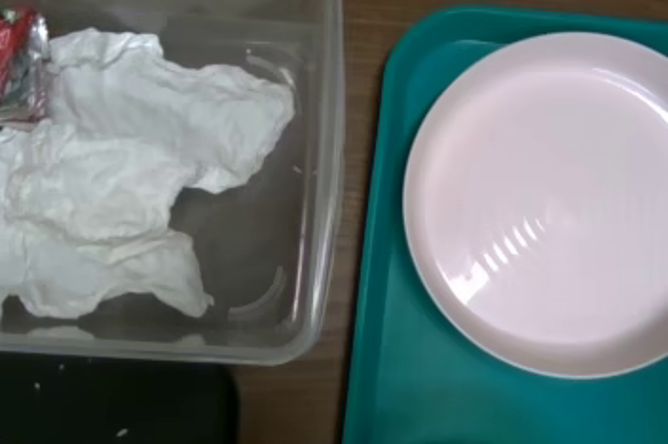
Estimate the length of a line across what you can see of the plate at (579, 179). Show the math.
Actual size ≈ 18.6 cm
Edge pixels: (578, 33), (578, 376)
Size in pixels = 376 − 33 = 343 px
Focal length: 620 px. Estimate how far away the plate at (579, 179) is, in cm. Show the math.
Distance from the camera = focal length × actual size ÷ size in pixels = 620 × 18.6 ÷ 343 = 33.6 cm
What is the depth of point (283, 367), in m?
0.351
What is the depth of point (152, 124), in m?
0.337
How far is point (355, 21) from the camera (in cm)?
35.6
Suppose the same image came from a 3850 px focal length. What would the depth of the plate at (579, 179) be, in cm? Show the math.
Distance from the camera = focal length × actual size ÷ size in pixels = 3850 × 18.6 ÷ 343 = 208.8 cm
